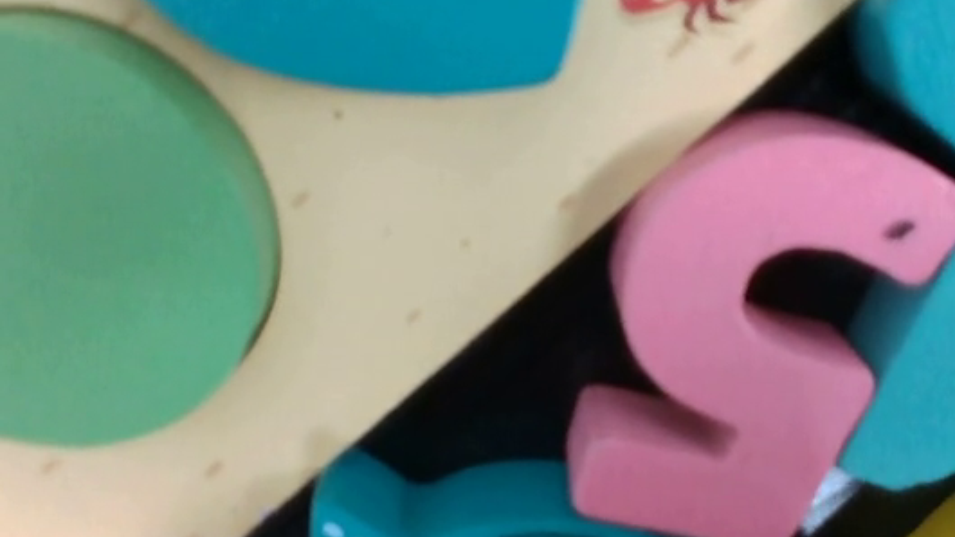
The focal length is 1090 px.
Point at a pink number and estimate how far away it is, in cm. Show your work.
Position in the image: (723, 464)
Opposite edges: (628, 523), (849, 126)
Apparent size = sqrt((849 - 628)^2 + (523 - 126)^2) = 454 px
Actual size: about 3.9 cm
Distance = focal length * actual size / apparent size = 1090 * 3.9 / 454 = 9.4 cm
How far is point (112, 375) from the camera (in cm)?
8.9
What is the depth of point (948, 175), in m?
0.092
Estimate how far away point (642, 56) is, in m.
0.086
